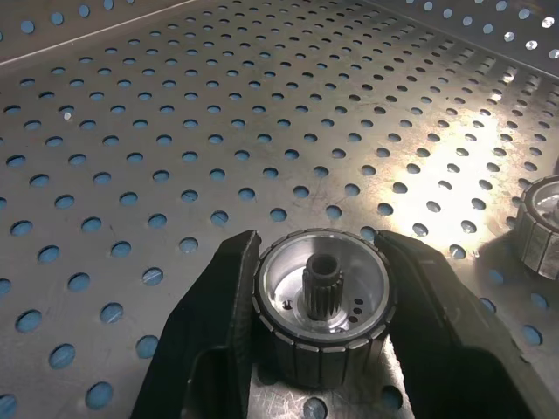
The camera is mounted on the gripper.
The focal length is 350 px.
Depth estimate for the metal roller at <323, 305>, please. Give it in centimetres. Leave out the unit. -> 9.0
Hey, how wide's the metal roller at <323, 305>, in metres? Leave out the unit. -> 0.033
